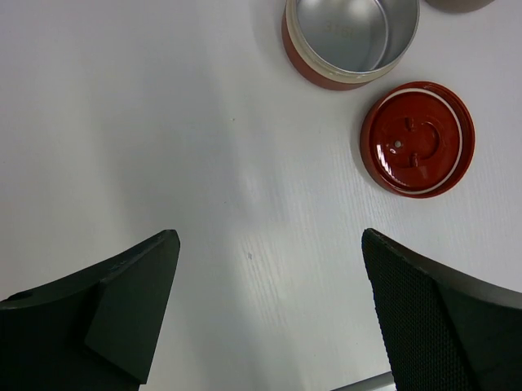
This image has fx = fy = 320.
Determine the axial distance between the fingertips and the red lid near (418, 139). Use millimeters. 176 millimeters
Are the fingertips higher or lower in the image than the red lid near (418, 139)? Lower
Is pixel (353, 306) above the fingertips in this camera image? Nope
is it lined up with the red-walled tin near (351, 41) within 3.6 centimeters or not Nope
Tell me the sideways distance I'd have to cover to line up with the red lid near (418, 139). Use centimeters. Right 15.6 centimeters
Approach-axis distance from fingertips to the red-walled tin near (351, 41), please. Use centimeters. 23.9 centimeters
